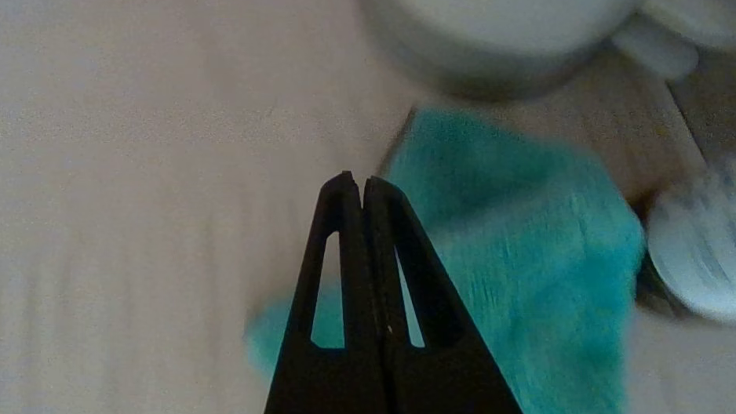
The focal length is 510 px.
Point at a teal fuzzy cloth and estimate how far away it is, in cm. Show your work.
Location: (530, 223)
Edges: (461, 113), (625, 394)
Apparent size = √((625 - 461)² + (394 - 113)²) = 325 px
Actual size ≈ 14.0 cm
Depth = focal length · actual size / apparent size = 510 · 14.0 / 325 = 22.0 cm
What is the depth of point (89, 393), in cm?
23.1
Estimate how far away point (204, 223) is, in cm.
25.0
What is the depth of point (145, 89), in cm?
26.7
